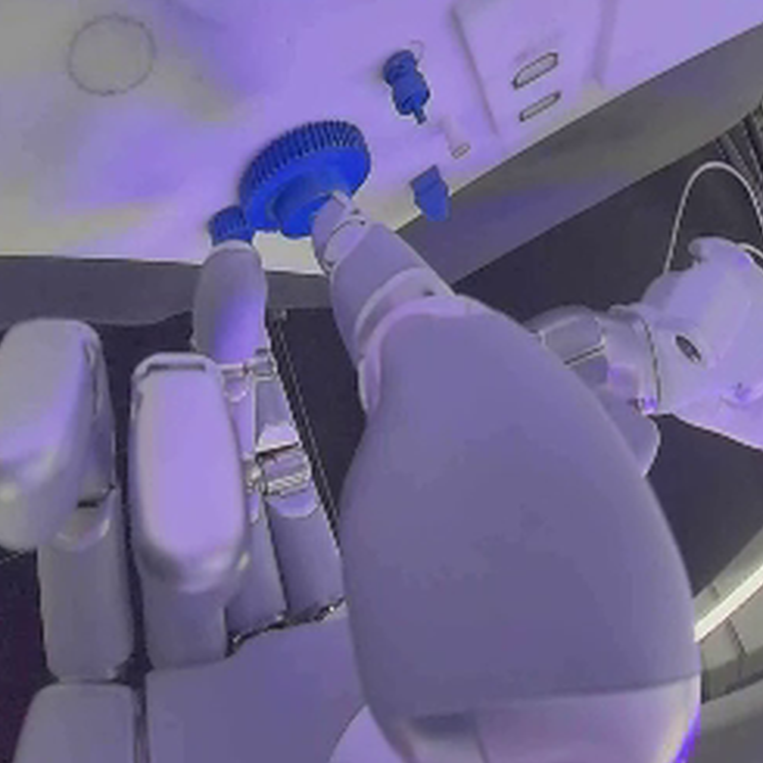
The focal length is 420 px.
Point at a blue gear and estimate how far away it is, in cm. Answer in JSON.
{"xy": [284, 185], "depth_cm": 16.4}
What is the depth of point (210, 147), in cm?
14.0
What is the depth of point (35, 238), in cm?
12.8
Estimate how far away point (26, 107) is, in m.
0.081
